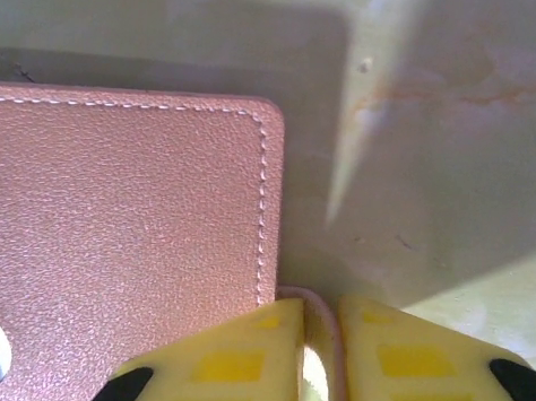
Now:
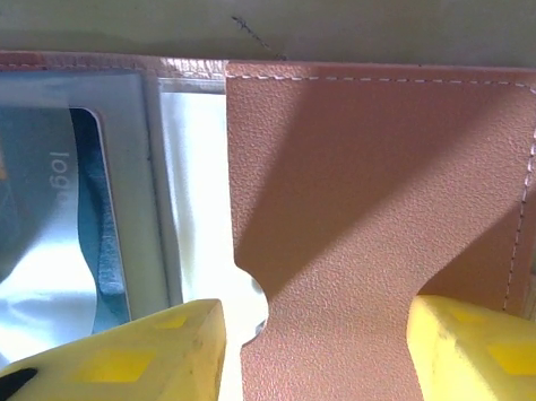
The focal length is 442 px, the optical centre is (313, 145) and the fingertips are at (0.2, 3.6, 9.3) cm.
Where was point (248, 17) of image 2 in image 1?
out of view
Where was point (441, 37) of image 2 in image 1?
[172, 49]
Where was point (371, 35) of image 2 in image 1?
[103, 46]
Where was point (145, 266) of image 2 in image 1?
out of view
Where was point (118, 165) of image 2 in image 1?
out of view
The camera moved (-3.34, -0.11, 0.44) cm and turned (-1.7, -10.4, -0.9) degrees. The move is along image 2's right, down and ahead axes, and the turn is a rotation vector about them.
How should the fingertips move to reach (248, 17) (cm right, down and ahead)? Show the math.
Match in image 1: out of view, so can't triangulate
Estimated depth ≈ 8.3 cm
Right of the camera = (x − centre x) × depth / focal length = (248 − 313) × 8.3 / 442 = -1.2 cm
Down from the camera = (y − centre y) × depth / focal length = (17 − 145) × 8.3 / 442 = -2.4 cm
Offset = (right, down, depth) − fingertips = (-1.2, -2.4, 8.3) − (0.2, 3.6, 9.3) = (-1.4, -6.0, -1.0) cm
Between the fingers? no
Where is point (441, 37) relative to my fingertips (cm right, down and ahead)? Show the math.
Match in image 1: (172, 49)
Lens distortion: small
With the camera's turn undone = (172, 49) rotated by (1.7, 10.4, 0.9) degrees = (257, 38)
Disparity in x = 257 − 441 = -184 px
Pixels from centre = 257 − 313 = -56 px
Depth = (focal length × move right − pixels from centre × move ahead) / disparity = (442 × (-3.34) − (-56) × 0.44) / (-184) = (-1476.28 − (-24.64)) / (-184) = -1451.64 / (-184) = 7.9 cm
Right of the camera = (x − centre x) × depth / focal length = (441 − 313) × 7.9 / 442 = 2.3 cm
Down from the camera = (y − centre y) × depth / focal length = (37 − 145) × 7.9 / 442 = -1.9 cm
Offset = (right, down, depth) − fingertips = (2.3, -1.9, 7.9) − (0.2, 3.6, 9.3) = (2.1, -5.5, -1.4) cm
Between the fingers? no
